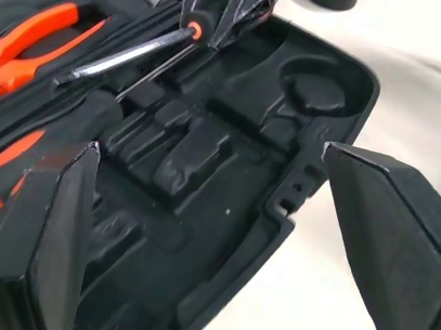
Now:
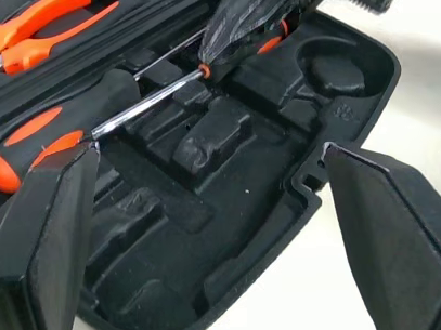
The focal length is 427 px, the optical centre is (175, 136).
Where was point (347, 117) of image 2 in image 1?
[325, 137]
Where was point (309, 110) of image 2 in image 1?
[289, 130]
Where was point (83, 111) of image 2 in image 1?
[66, 134]
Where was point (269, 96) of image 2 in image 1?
[250, 116]
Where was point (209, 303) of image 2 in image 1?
[182, 327]
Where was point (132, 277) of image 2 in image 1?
[110, 299]
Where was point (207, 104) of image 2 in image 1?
[188, 125]
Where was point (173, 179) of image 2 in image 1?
[153, 200]
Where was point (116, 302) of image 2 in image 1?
[93, 324]
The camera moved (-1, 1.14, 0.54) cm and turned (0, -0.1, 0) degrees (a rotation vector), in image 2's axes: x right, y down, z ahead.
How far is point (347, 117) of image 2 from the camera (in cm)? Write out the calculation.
Match in image 1: (325, 137)
Lens distortion: small
With the camera's turn undone = (325, 137) rotated by (0, 0.1, 0) degrees = (326, 137)
Shift in x = 326 - 347 = -21 px
Pixels from centre = 326 - 175 = 151 px
Depth = (focal length × move right - pixels from centre × move ahead) / shift = (427 × (-1) - 151 × 0.54) / (-21) = (-427 - 81.54) / (-21) = -508.54 / (-21) = 24.2 cm
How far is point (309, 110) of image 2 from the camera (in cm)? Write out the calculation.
Match in image 1: (289, 130)
Lens distortion: small
With the camera's turn undone = (289, 130) rotated by (0, 0.1, 0) degrees = (290, 130)
Shift in y = 130 - 110 = 20 px
Pixels from centre = 130 - 136 = -6 px
Depth = (focal length × move down - pixels from centre × move ahead) / shift = (427 × 1.14 - (-6) × 0.54) / 20 = (486.78 - (-3.24)) / 20 = 490.02 / 20 = 24.5 cm
